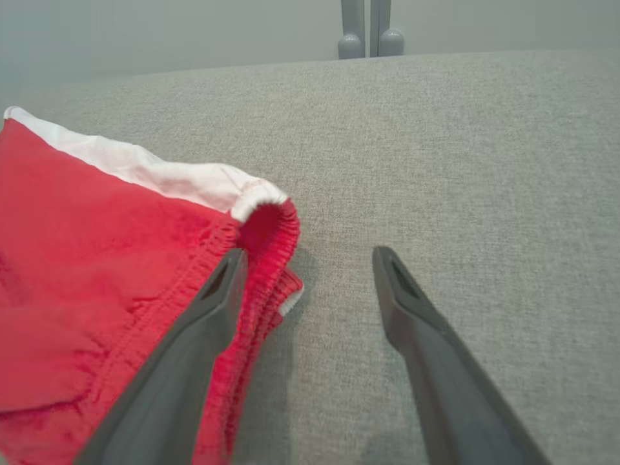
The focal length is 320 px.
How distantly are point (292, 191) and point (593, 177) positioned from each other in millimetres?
161

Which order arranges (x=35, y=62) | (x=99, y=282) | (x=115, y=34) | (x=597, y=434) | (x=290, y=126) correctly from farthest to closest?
(x=35, y=62)
(x=115, y=34)
(x=290, y=126)
(x=99, y=282)
(x=597, y=434)

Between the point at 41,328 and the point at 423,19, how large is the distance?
2.009 feet

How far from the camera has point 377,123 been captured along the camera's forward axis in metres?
0.213

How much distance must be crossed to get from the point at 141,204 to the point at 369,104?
16.5 centimetres

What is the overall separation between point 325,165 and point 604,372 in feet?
0.520

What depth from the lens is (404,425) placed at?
12.0 cm

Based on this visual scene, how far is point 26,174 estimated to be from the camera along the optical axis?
21.1 centimetres

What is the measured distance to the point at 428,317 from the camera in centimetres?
7.9

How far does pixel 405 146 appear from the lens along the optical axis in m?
0.196

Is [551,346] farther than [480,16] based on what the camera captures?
No

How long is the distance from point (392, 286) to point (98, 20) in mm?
752

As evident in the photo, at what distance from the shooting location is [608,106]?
19.9 cm

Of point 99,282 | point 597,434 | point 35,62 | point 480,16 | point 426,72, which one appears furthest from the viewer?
point 35,62

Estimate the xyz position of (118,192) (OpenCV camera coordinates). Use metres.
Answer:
(-0.116, -0.024, 0.186)

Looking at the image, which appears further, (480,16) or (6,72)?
(6,72)

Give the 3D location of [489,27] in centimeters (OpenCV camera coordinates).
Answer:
(28.0, -32.0, 49.3)

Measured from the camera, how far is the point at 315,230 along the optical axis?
0.558 ft

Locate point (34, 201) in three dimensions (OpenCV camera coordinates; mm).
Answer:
(-181, -21, 197)

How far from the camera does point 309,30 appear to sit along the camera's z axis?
53.8cm

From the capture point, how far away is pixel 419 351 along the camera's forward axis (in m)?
0.074

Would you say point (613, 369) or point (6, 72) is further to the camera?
point (6, 72)
